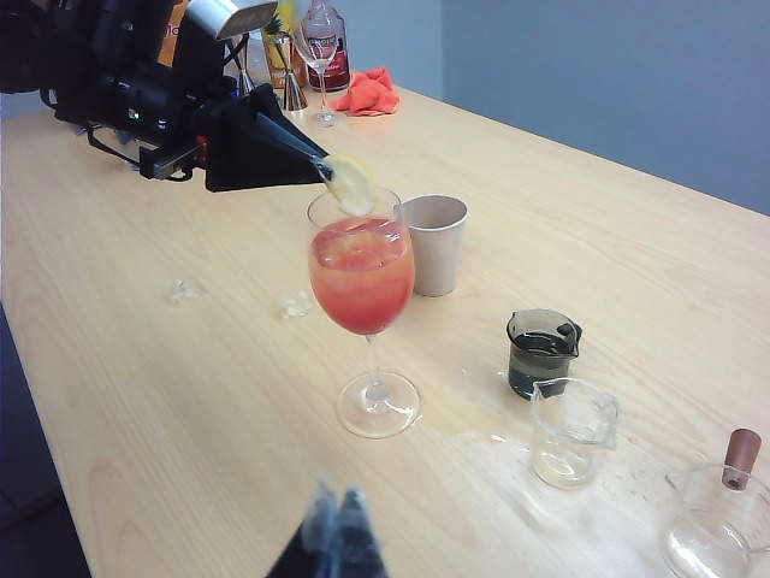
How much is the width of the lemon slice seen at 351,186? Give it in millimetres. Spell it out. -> thirty-one millimetres
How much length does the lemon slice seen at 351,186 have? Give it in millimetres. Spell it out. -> forty-six millimetres
